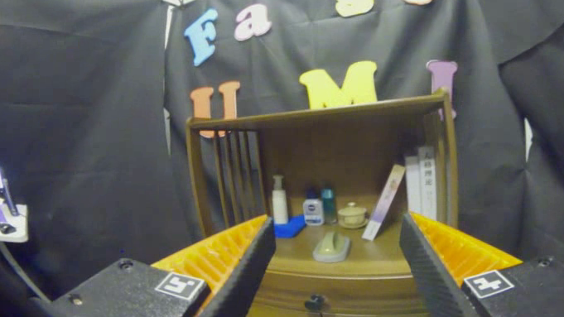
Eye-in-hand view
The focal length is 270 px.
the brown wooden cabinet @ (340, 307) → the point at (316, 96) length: 96.9 cm
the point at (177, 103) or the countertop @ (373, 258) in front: the countertop @ (373, 258)
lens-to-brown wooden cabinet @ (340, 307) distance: 50.1 cm
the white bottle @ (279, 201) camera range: 84.9 cm
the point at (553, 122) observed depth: 51.0 cm
